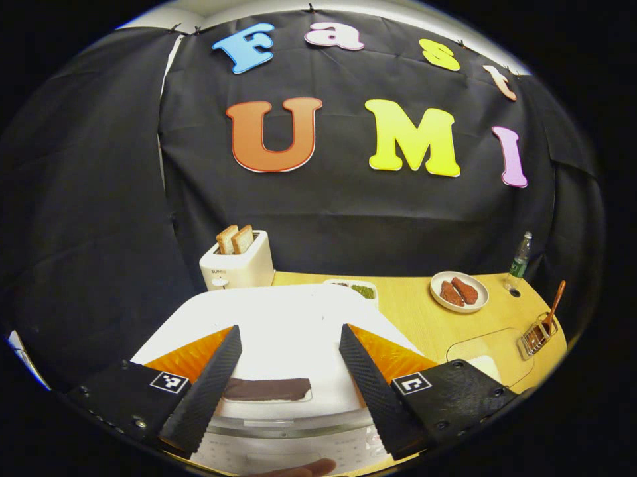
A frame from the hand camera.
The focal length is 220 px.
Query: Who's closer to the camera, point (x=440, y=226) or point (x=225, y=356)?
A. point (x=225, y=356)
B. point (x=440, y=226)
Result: A.
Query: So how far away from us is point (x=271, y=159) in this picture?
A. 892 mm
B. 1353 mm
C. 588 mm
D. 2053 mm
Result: C.
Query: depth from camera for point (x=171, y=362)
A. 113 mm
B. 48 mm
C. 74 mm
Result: C.
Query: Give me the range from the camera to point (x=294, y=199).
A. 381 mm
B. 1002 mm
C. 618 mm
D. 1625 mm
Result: C.
